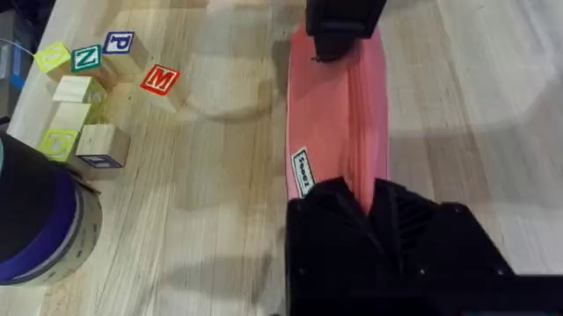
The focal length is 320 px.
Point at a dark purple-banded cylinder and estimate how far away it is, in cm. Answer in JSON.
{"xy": [34, 227], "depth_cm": 22.0}
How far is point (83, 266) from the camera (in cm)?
26.4
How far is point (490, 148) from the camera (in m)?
0.282
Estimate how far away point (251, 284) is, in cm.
25.0
